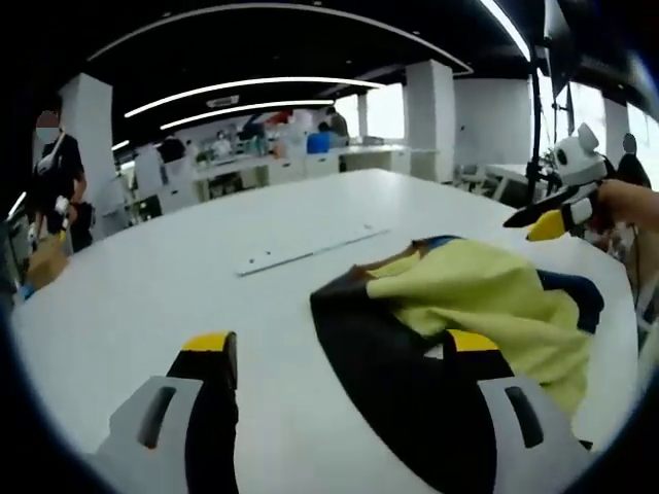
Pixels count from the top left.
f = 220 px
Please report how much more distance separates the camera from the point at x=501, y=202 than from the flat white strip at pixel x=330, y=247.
1.28 m.

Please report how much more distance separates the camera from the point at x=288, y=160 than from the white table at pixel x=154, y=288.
1.82 m.

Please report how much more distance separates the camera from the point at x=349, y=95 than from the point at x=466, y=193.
4.84 m.

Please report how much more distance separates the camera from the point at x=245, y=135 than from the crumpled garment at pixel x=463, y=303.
4.92 m.

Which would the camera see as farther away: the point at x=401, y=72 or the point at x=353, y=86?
The point at x=353, y=86.

